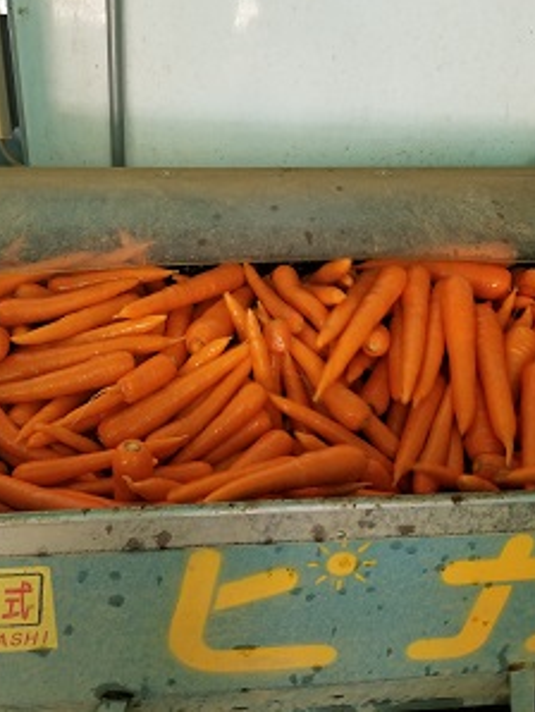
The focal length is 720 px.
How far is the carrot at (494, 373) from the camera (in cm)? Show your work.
Opposite edges: (483, 303), (507, 464)
Physical span ≈ 20.1 cm
Span in pixels = sqrt((507 - 483)^2 + (464 - 303)^2) = 163 px
Distance = focal length * physical span / span in pixels = 720 * 20.1 / 163 = 88.8 cm
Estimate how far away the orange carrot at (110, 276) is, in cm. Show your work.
Opposite edges: (47, 284), (173, 272)
Physical span ≈ 17.5 cm
Span in pixels = sqrt((173 - 47)^2 + (284 - 272)^2) = 127 px
Distance = focal length * physical span / span in pixels = 720 * 17.5 / 127 = 99.2 cm
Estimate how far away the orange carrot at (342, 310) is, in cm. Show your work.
Opposite edges: (370, 270), (318, 350)
Physical span ≈ 12.3 cm
Span in pixels = sqrt((370 - 318)^2 + (350 - 270)^2) = 95 px
Distance = focal length * physical span / span in pixels = 720 * 12.3 / 95 = 93.2 cm
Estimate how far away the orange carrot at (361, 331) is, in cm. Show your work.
Opposite edges: (401, 266), (317, 400)
Physical span ≈ 20.4 cm
Span in pixels = sqrt((401 - 317)^2 + (400 - 266)^2) = 158 px
Distance = focal length * physical span / span in pixels = 720 * 20.4 / 158 = 93.0 cm
